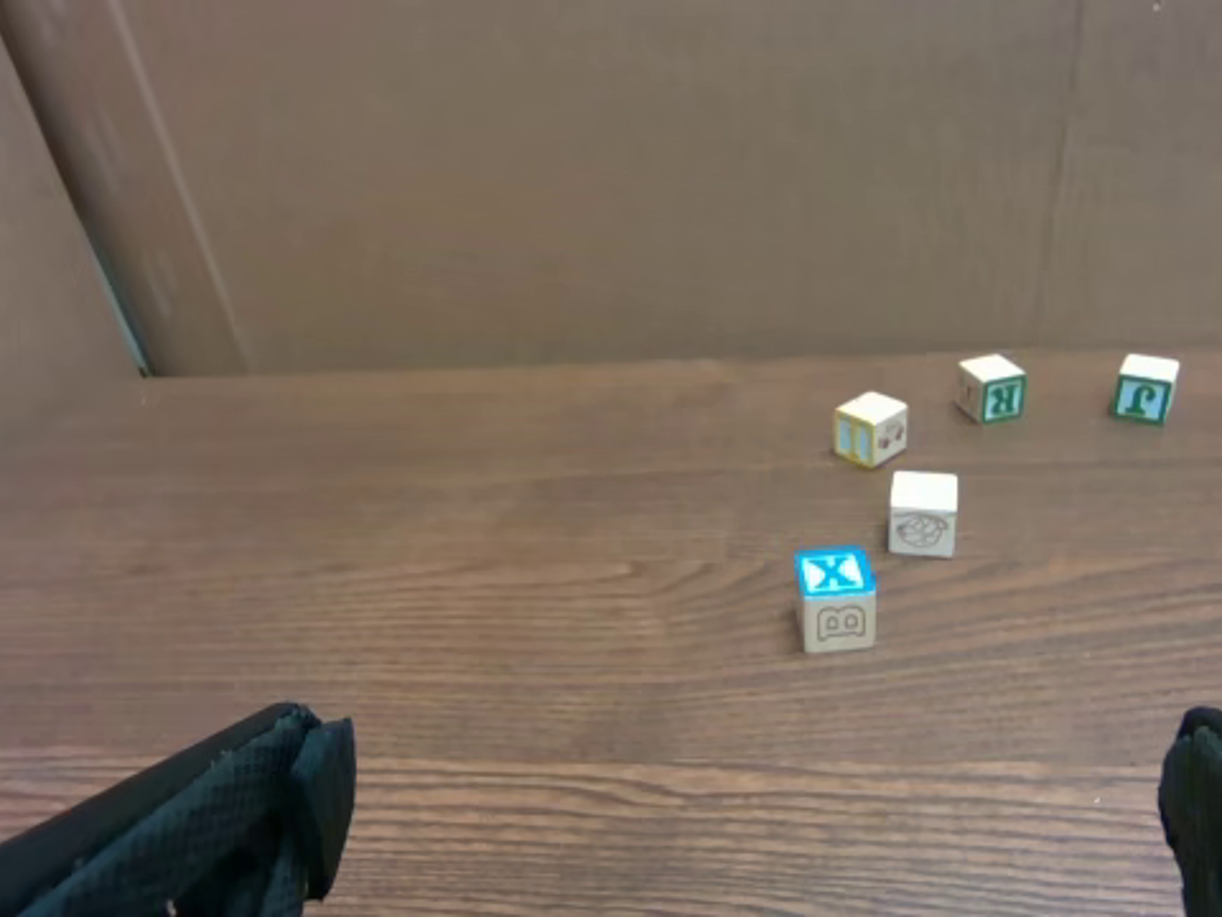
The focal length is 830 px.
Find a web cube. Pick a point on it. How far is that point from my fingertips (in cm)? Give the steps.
Where the fingertips would meet: at (717, 753), depth ~ 9.5 cm
Web cube: at (833, 569), depth ~ 34.7 cm
Ahead = object depth - fingertip depth = 34.7 - 9.5 = 25.2 cm
Right of the fingertips ~ 4.6 cm
Down from the fingertips ~ 1.2 cm
Total distance = sqrt(ahead**2 + right**2 + down**2) = sqrt(25.2**2 + 4.6**2 + 1.2**2) = 25.6 cm
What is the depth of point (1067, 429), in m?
0.498
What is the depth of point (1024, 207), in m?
0.566
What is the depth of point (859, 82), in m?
0.542
